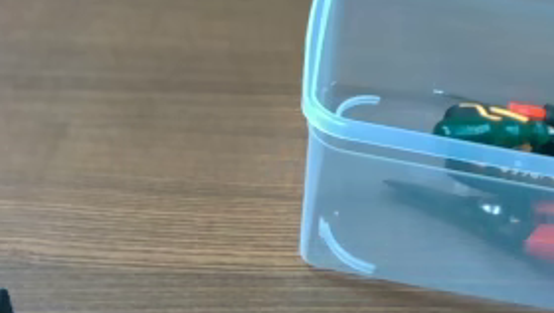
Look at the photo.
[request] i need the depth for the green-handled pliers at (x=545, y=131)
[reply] 34.3 centimeters
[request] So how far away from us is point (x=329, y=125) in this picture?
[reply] 24.4 centimeters
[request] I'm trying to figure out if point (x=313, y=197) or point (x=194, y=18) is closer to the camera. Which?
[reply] point (x=313, y=197)
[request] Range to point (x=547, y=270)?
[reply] 28.8 centimeters
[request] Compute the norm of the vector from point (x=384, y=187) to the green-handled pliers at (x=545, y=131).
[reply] 13.4 centimeters
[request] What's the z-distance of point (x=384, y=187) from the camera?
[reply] 26.2 centimeters
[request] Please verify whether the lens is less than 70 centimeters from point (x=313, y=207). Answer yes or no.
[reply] yes
